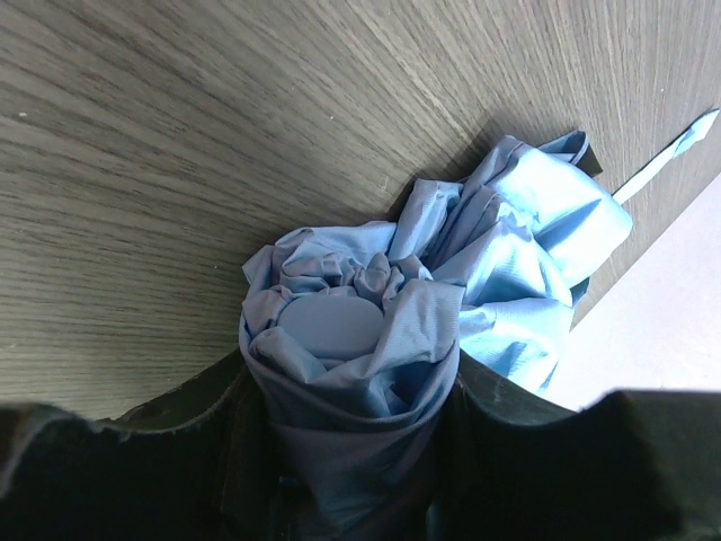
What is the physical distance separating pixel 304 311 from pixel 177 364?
0.058 m

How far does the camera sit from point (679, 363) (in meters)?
0.592

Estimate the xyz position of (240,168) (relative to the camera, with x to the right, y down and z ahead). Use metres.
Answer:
(-0.028, -0.024, 0.104)

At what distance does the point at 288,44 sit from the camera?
0.300 feet

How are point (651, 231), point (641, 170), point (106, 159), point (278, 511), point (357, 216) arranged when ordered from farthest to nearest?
point (651, 231)
point (641, 170)
point (357, 216)
point (278, 511)
point (106, 159)

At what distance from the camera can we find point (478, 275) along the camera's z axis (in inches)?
5.88

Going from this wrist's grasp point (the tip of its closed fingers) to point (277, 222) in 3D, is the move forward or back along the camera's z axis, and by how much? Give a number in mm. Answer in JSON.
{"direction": "back", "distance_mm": 27}

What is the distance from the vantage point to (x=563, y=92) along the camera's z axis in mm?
177

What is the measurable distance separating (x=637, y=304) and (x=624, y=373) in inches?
3.91

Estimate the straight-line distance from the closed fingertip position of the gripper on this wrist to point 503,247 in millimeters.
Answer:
59

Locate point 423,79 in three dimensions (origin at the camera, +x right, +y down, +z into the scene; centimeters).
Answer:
(1.7, -5.4, 12.3)

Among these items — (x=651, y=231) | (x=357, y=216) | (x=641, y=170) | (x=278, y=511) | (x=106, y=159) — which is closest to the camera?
(x=106, y=159)

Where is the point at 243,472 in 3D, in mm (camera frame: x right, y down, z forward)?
(-23, 39, 85)

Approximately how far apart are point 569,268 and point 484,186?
0.228ft

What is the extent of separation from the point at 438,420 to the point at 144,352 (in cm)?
8.2

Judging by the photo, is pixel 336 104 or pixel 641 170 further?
pixel 641 170

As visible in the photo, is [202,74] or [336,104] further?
[336,104]

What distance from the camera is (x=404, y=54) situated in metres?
0.113

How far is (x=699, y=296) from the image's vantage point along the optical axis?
0.594 meters

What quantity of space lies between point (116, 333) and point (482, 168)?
0.128m

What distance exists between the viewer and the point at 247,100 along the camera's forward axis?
0.094m

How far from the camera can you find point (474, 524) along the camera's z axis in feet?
0.247

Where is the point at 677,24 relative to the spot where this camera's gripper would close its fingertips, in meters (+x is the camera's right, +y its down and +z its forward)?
(0.150, -0.134, 0.054)

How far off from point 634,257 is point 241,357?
614 millimetres

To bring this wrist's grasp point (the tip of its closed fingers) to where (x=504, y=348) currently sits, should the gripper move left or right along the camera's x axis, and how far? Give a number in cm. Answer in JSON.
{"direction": "right", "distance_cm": 5.5}

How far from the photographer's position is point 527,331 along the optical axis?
0.518 feet

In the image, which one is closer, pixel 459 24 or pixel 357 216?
pixel 459 24
